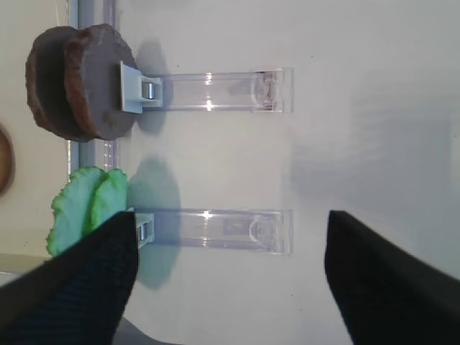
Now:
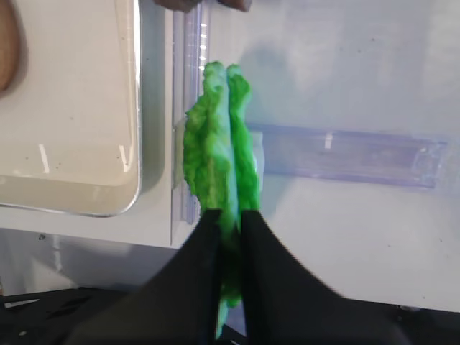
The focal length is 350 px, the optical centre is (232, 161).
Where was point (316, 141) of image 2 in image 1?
[190, 219]
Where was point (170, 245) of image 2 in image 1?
hidden
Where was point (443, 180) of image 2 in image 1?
[279, 245]
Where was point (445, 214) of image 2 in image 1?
[288, 272]
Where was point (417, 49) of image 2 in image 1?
[241, 157]
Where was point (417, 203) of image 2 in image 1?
[265, 264]
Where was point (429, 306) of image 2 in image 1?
out of view
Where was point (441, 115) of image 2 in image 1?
[266, 198]
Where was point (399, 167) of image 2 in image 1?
[247, 236]
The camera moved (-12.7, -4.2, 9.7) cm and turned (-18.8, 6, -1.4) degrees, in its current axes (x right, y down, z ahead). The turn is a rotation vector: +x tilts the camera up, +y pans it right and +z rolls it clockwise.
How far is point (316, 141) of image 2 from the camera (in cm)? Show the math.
Match in image 1: (190, 219)
Lens distortion: small
With the camera's turn undone = (190, 219) rotated by (18.8, -6, 1.4) degrees = (152, 101)
Shift in x = 152 - 316 = -164 px
Pixels from centre = 152 - 232 = -80 px
Depth = (focal length * move right - pixels from centre * move ahead) / shift = (350 * (-12.7) - (-80) * 9.7) / (-164) = (-4445 - (-776)) / (-164) = -3669 / (-164) = 22.4 cm
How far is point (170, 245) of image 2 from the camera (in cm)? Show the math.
Match in image 1: hidden, so can't triangulate
Depth by eye: about 26.6 cm
